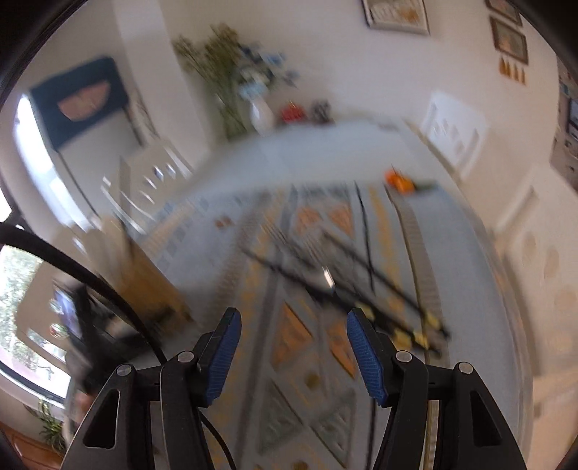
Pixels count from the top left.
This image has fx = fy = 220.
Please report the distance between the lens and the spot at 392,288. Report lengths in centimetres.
25.8 centimetres.
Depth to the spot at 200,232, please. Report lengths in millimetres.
417 millimetres.
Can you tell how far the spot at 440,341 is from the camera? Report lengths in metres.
0.197 metres.
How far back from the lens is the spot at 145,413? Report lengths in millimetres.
52 millimetres.
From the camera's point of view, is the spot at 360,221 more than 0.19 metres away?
Yes.
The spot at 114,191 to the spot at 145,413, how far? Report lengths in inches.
28.0 inches.
